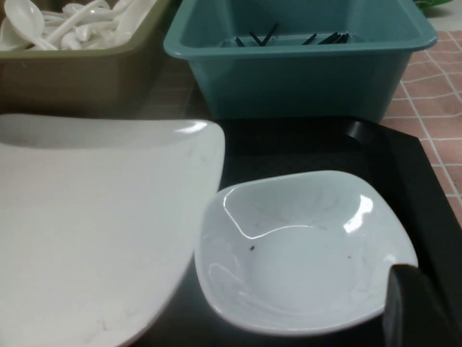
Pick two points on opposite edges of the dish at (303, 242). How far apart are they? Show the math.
Physical size ≈ 13.0 cm
Opposite edges: (197, 271), (408, 238)
Apparent size = √((408 − 197)² + (271 − 238)²) = 214 px
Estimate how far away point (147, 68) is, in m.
0.449
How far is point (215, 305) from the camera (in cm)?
23.9
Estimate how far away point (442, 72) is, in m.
0.512
